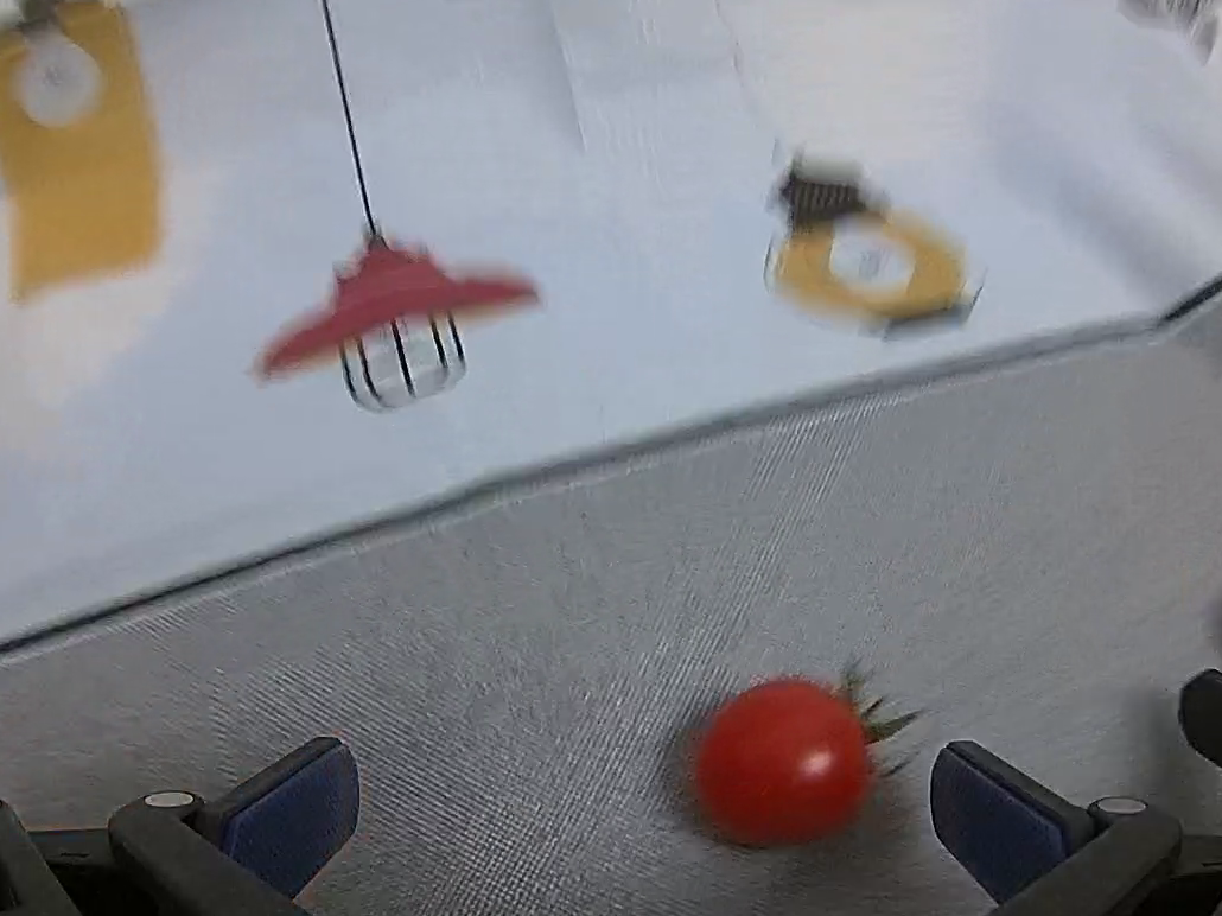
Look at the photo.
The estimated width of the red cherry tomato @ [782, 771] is 31 millimetres.
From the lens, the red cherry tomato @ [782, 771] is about 146 millimetres away.
